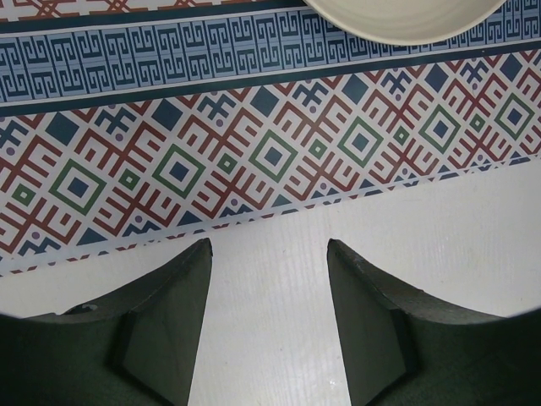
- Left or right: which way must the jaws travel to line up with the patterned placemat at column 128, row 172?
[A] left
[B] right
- [A]
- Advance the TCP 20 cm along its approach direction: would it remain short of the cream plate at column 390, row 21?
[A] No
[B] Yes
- [A]
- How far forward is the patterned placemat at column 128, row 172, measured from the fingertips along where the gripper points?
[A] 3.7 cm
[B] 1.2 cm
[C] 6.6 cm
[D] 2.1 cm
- [C]
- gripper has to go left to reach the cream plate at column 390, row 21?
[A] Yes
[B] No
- [B]
